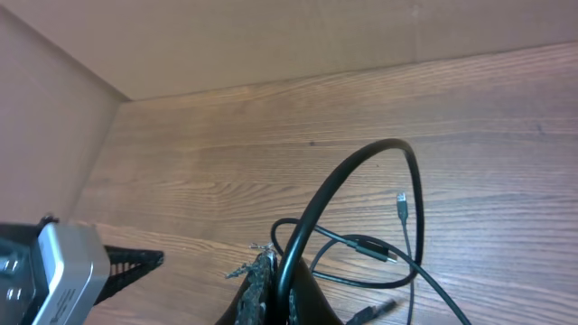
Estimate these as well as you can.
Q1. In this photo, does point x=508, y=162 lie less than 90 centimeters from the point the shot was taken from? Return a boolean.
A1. true

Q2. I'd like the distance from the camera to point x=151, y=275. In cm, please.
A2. Its depth is about 61.2 centimeters.

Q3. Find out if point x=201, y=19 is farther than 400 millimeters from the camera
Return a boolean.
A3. true

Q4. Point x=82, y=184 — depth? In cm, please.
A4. The depth is 83.4 centimeters.

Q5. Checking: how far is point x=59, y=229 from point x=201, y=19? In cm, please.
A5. It's about 51.7 centimeters.

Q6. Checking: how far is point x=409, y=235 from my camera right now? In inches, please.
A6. Looks like 17.4 inches.

